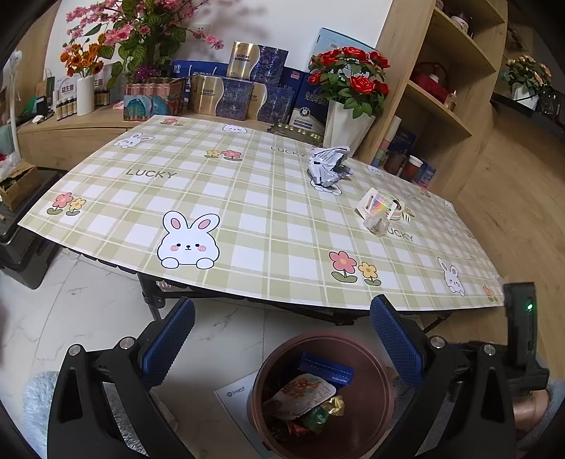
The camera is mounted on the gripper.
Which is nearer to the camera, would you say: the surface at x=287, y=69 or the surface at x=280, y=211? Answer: surface at x=280, y=211
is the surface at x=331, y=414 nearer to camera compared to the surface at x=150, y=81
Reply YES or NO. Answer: YES
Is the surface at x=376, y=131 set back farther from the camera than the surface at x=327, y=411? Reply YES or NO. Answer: YES
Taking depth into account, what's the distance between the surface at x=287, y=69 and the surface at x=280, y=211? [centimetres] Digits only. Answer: 74.6
